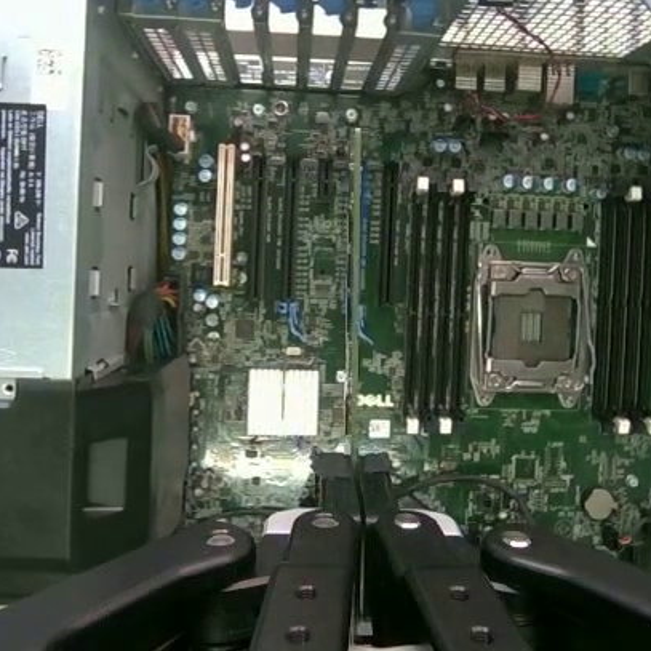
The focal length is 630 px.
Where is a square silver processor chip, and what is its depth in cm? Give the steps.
Pixel: (531, 328)
Endpoints: (531, 263), (531, 392)
Size in the image = 392 - 263 = 129 px
Actual size ≈ 8.3 cm
Distance from the camera = focal length × actual size / size in the image = 630 × 8.3 / 129 = 40.5 cm
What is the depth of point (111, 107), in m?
0.289
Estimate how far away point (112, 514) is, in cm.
26.3
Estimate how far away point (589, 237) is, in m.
0.409
